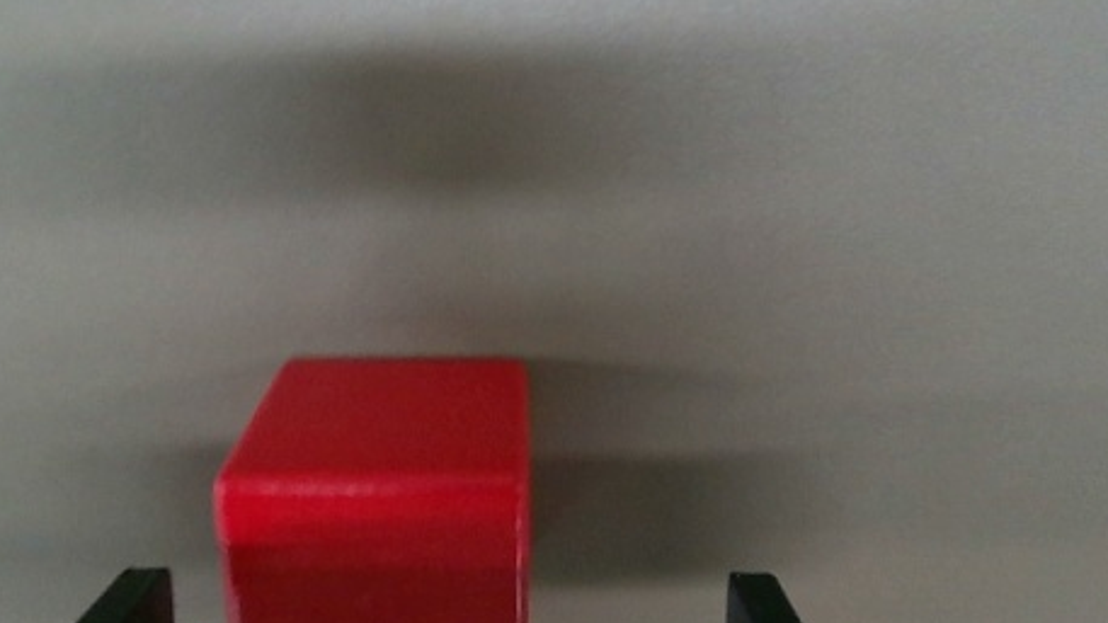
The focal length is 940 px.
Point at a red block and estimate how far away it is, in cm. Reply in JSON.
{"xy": [372, 512], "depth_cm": 13.9}
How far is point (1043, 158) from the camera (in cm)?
17.6
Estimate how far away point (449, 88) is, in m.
0.171
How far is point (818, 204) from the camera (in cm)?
17.8
